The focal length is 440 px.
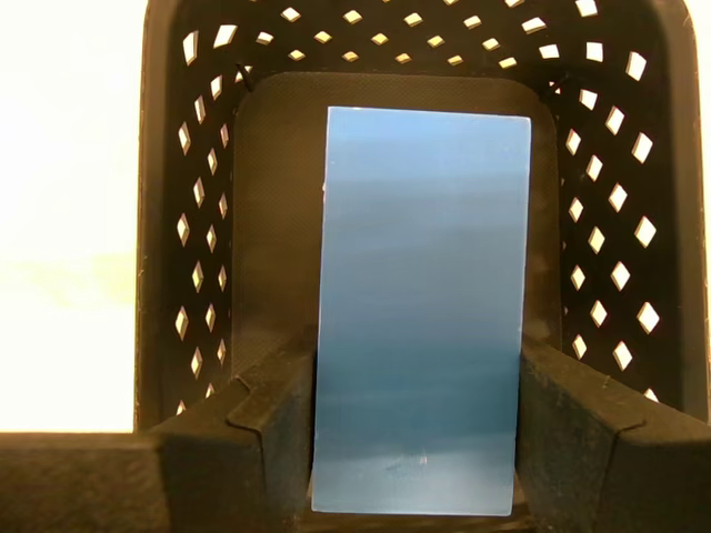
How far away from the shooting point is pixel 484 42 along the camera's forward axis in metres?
0.14

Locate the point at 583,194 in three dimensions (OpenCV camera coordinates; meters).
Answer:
(0.075, -0.026, 0.150)

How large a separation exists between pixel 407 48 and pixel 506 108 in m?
0.04

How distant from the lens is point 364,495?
90mm

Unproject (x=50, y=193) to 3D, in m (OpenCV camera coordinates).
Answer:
(-0.113, -0.028, 0.154)

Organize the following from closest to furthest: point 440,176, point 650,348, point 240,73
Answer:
point 440,176, point 650,348, point 240,73

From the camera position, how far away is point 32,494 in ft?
0.12

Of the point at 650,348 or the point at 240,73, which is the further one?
the point at 240,73

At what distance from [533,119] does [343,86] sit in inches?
2.89

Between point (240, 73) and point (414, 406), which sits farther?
point (240, 73)

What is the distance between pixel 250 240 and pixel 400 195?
8.5cm

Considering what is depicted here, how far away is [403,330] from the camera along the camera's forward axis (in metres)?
0.09

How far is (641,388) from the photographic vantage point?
0.407 feet

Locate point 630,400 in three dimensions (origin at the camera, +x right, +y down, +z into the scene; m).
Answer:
(0.040, 0.020, 0.066)

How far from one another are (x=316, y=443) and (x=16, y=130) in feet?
0.52

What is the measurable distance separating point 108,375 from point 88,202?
0.06 m

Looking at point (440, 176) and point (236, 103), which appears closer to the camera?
point (440, 176)

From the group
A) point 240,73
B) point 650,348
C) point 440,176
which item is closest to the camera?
point 440,176

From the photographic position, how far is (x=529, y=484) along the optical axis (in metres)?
0.08

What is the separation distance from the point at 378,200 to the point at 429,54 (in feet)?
0.29

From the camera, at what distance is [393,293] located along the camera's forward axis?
3.53 inches

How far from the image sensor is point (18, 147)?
15.4cm

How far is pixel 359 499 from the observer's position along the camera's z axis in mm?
90
